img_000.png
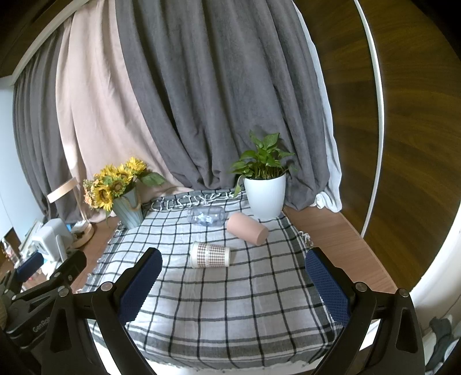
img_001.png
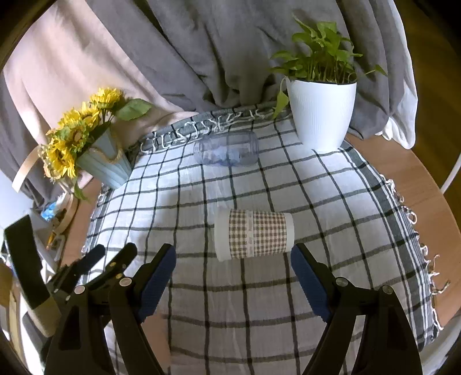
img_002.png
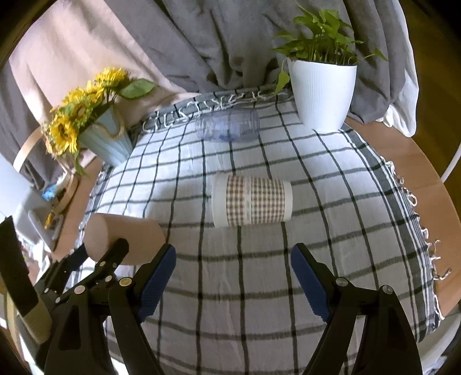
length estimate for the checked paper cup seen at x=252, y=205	9cm
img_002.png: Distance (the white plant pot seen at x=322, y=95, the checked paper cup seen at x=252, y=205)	24cm
